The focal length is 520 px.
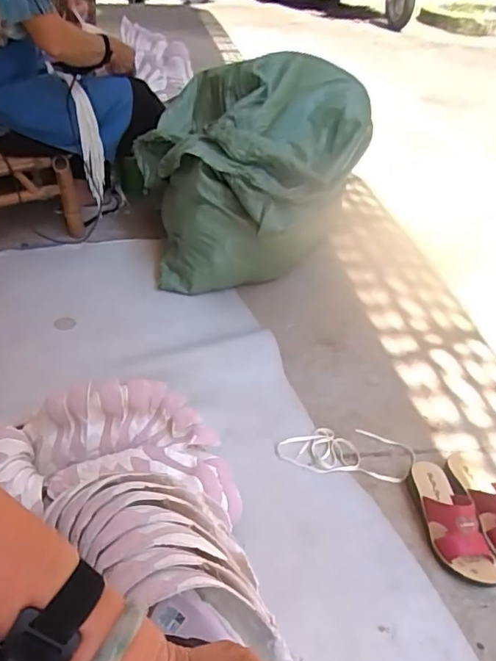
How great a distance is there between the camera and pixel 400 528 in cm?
86.9

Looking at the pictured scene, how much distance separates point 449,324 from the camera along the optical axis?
1.331 meters

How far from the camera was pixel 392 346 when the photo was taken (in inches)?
49.51

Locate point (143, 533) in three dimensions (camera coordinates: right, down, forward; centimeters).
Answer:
(-11.1, 21.7, 52.2)

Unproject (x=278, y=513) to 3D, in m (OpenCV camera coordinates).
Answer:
(0.051, 0.317, 0.864)

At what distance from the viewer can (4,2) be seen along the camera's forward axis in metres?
1.126

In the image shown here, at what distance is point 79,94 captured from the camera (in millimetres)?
1310

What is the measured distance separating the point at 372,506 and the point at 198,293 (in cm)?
67.3

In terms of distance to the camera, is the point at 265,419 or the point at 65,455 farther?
the point at 265,419

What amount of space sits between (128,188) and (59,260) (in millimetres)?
361

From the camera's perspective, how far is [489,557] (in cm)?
80.7

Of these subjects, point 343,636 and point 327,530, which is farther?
point 327,530

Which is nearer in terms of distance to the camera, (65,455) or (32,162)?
(65,455)

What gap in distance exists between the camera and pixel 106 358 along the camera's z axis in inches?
45.32

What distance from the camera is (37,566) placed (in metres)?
0.258

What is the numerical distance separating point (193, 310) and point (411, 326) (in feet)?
1.776

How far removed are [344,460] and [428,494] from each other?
0.513ft

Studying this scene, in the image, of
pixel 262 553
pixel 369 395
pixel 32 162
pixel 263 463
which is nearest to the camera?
pixel 262 553

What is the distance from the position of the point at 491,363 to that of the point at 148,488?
3.117 feet

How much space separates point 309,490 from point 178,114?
1085 millimetres

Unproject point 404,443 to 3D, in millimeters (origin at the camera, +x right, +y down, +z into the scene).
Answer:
(302, 225, 1015)

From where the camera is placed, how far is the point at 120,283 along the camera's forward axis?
133.6 cm

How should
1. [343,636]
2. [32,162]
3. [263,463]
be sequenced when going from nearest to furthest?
[343,636] → [263,463] → [32,162]
